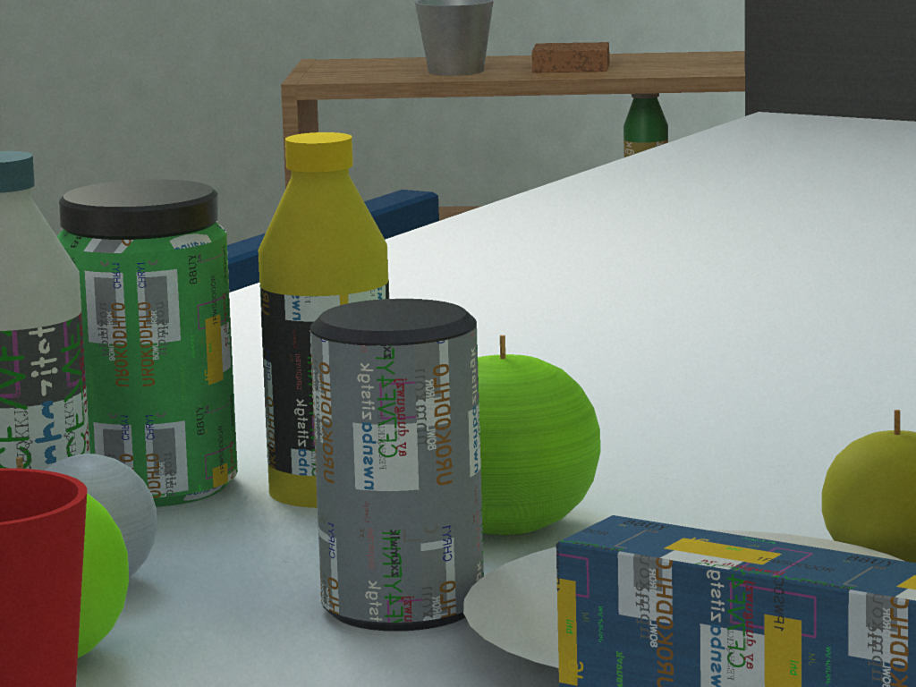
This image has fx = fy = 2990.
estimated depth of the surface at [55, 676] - 1.03 metres
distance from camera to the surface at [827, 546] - 1.22 metres
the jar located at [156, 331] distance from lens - 1.34 metres
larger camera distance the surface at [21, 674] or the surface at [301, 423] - the surface at [301, 423]
